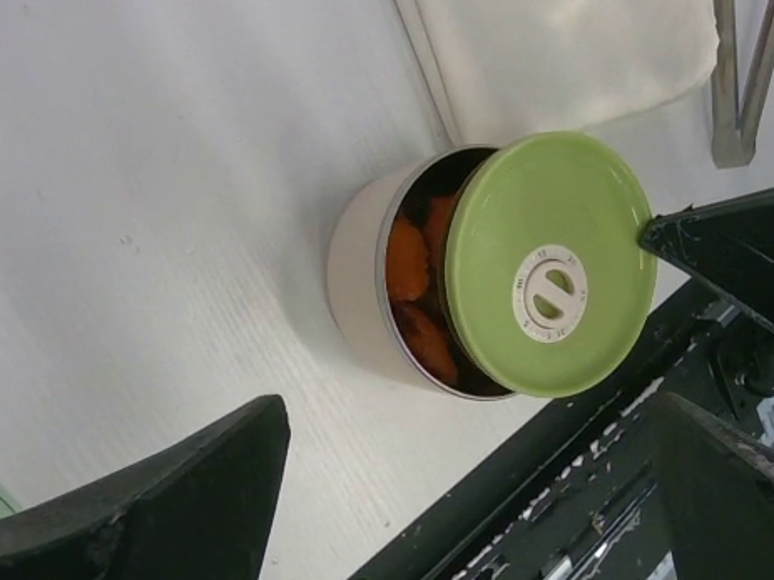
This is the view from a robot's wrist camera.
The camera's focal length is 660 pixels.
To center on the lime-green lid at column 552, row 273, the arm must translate right.
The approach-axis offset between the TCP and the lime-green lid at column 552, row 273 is 4.5 inches.
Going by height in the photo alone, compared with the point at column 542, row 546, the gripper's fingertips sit higher.
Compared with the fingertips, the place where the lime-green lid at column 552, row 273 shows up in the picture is higher.
